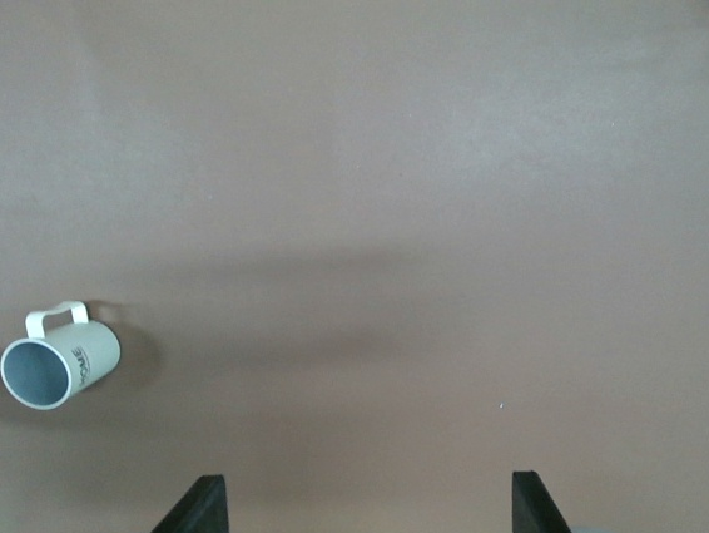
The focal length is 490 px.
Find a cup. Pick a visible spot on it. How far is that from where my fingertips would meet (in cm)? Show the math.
Where the fingertips would meet: at (371, 479), depth ≈ 16.4 cm
Cup: at (45, 366), depth ≈ 57.1 cm
Ahead = object depth - fingertip depth = 57.1 - 16.4 = 40.7 cm
Right of the fingertips ≈ -41.5 cm
Down from the fingertips ≈ 1.6 cm
Distance = √(ahead² + right² + down²) = √(40.7² + (-41.5)² + 1.6²) = 58.1 cm
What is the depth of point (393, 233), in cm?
57.3
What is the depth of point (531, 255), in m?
0.569
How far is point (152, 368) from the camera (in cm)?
63.3
